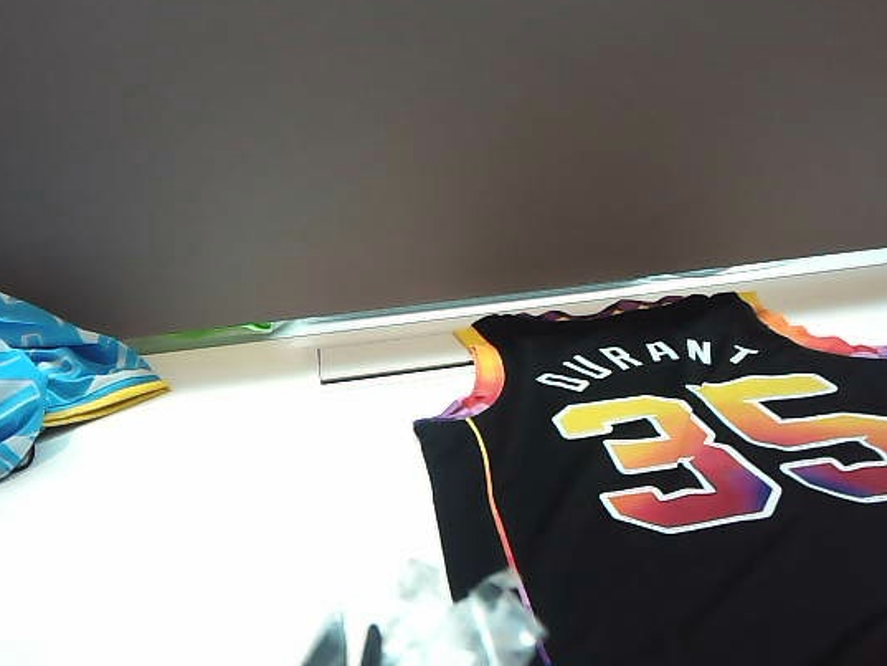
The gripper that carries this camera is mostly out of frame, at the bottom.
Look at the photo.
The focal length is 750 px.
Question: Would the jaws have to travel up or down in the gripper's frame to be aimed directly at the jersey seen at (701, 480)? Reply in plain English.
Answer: It's down.

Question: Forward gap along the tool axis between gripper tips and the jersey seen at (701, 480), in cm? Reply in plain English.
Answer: Estimated 30.8 centimetres.

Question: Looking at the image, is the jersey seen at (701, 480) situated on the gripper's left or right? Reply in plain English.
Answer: Easy: right.

